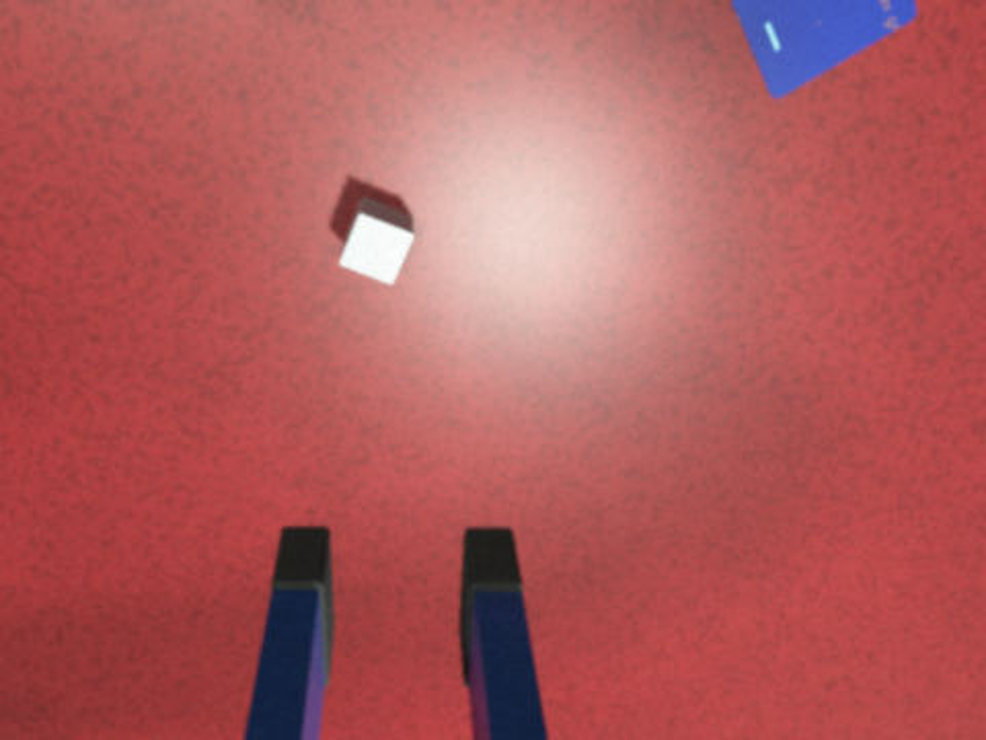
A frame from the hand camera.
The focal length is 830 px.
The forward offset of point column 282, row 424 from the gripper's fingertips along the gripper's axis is 20.1 cm.
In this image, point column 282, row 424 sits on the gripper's left.
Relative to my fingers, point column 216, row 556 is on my left.
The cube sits 17.9 cm from the gripper's fingertips.
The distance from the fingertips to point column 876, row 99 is 27.4 cm.
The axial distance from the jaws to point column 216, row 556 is 20.1 cm.
